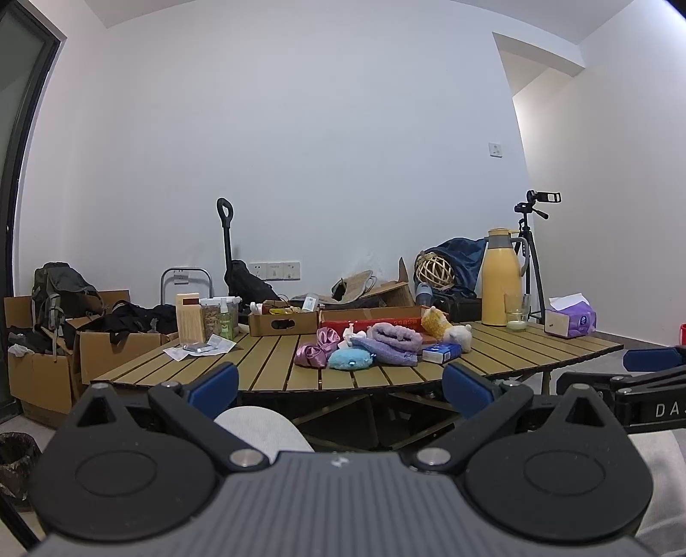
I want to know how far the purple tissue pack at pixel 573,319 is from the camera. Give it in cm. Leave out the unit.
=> 65.3
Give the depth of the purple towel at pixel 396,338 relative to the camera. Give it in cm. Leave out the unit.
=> 62.8
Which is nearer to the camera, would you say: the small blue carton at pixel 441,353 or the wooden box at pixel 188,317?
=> small blue carton
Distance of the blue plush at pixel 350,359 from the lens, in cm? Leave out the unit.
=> 59.5
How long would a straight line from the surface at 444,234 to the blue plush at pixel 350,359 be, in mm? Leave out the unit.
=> 1223
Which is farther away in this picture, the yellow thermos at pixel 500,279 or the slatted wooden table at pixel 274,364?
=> yellow thermos
